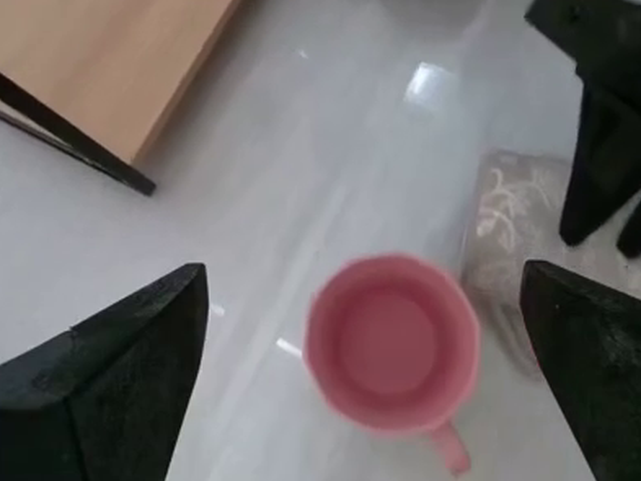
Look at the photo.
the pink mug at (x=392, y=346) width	90mm.
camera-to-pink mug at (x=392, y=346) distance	309mm.
